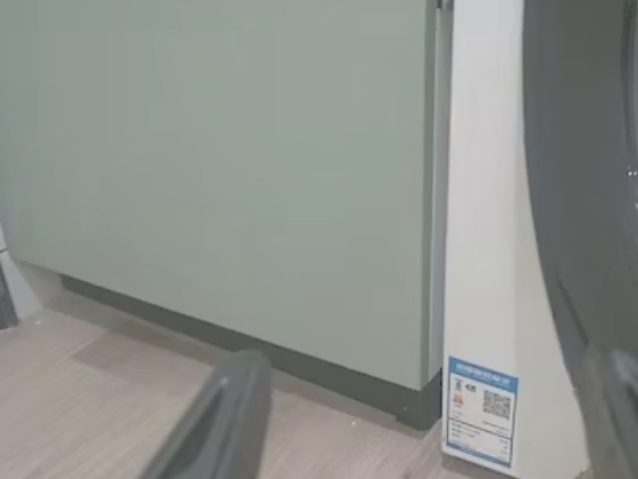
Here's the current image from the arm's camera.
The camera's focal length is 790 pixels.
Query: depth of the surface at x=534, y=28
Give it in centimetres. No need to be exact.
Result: 50 cm.
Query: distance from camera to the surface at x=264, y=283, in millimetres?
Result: 837 mm.
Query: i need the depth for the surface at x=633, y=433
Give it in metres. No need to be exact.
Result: 0.08 m.
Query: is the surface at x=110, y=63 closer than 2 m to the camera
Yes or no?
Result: Yes.
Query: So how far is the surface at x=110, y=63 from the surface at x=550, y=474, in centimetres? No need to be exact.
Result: 58 cm.
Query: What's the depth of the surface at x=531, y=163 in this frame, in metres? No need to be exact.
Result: 0.55 m.
